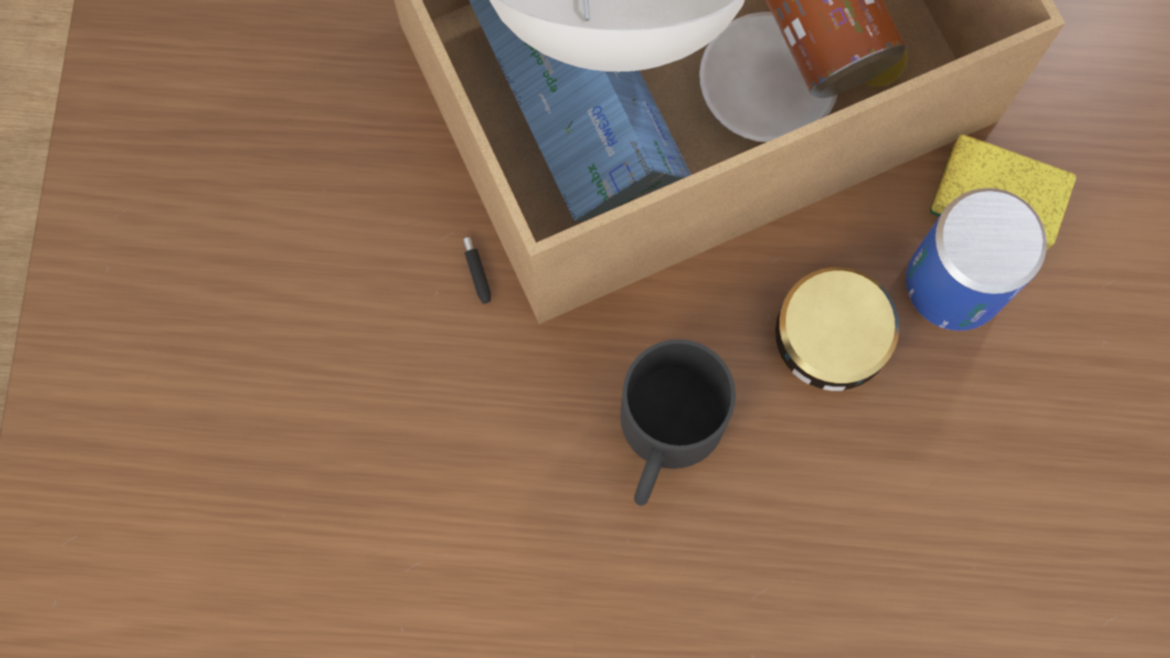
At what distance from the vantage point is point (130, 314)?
113.4cm

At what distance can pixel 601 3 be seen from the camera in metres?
1.09

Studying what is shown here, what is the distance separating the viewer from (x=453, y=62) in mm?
1179

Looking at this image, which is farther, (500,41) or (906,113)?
(500,41)

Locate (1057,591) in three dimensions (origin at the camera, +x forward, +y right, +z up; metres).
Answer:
(1.083, 0.330, -0.184)

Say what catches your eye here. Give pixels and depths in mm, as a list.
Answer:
- can (836, 328): 1094 mm

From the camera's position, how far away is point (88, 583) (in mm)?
1087

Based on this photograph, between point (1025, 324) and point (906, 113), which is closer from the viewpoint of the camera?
point (906, 113)

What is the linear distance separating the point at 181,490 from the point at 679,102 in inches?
18.26

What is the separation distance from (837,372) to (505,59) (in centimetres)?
32.5

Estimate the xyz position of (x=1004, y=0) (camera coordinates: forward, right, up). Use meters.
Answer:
(1.059, 0.287, 0.225)

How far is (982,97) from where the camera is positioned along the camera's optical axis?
1.08m

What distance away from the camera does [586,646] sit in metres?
1.07

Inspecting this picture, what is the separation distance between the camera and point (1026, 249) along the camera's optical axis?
3.378 feet

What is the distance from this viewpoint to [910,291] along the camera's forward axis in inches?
44.20

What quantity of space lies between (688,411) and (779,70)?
27.2cm

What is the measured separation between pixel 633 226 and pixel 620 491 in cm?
20.6
